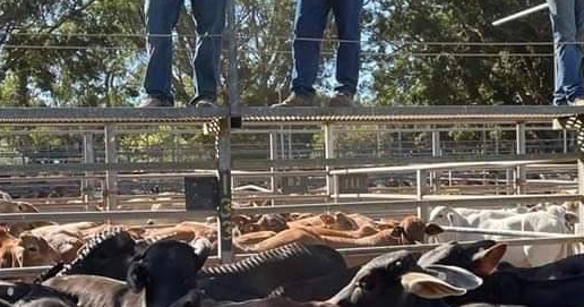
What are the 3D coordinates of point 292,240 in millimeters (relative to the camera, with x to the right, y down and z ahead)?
(9, 824, 11257)

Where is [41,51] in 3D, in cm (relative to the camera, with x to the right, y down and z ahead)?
(-574, -234, 2751)

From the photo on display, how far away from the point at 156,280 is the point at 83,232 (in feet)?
24.1

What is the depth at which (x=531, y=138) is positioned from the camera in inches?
1025

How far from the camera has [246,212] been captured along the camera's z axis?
799 cm

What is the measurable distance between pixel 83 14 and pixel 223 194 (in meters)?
21.8

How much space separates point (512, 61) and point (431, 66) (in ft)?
6.91

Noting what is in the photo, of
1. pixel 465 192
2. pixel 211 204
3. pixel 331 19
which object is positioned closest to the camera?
pixel 211 204

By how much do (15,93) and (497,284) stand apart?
25795 millimetres

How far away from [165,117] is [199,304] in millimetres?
1773

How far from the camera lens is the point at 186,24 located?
2787cm

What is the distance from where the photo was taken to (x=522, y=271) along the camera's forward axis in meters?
7.43

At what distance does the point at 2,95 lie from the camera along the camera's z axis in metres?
33.3

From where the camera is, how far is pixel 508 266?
7.43 m

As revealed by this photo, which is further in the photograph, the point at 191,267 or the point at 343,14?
the point at 343,14

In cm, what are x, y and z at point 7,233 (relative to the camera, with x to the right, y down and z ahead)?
(-334, 94, 1419)

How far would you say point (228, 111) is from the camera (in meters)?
7.65

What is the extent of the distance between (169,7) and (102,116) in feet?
2.85

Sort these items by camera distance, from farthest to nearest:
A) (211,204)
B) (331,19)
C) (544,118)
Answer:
(331,19)
(544,118)
(211,204)

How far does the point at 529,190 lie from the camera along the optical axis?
57.0ft

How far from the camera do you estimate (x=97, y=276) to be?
7086 mm

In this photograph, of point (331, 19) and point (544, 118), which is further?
point (331, 19)
